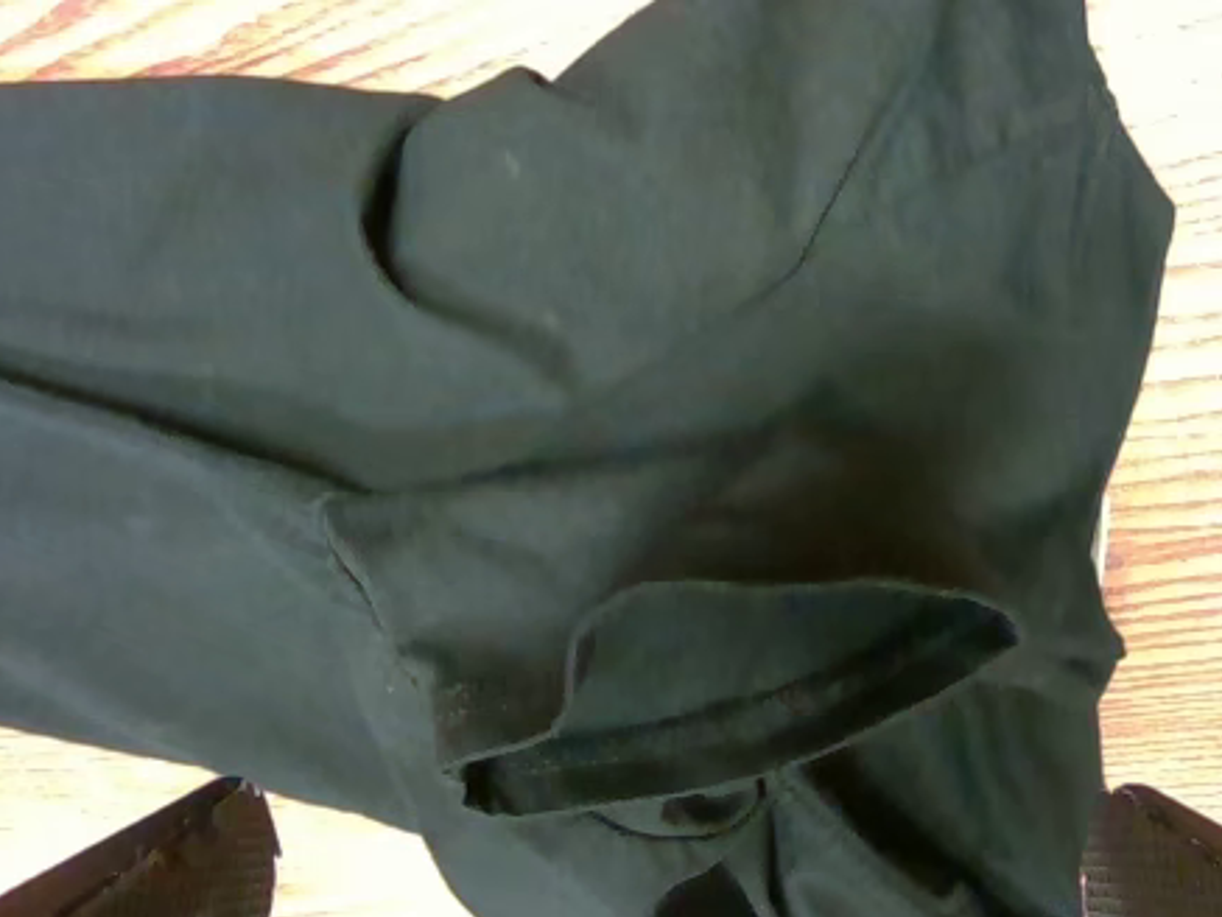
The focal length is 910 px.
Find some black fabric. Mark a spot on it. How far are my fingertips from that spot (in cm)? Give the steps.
Where the fingertips would meet: pixel (674, 832), depth ≈ 9.5 cm
Black fabric: pixel (465, 462), depth ≈ 26.4 cm
Ahead = object depth - fingertip depth = 26.4 - 9.5 = 16.9 cm
Right of the fingertips ≈ -6.1 cm
Down from the fingertips ≈ -4.5 cm
Distance = √(ahead² + right² + down²) = √(16.9² + (-6.1)² + (-4.5)²) = 18.5 cm
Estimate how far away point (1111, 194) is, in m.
0.223
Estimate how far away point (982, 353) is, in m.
0.235
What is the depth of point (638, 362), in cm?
24.9
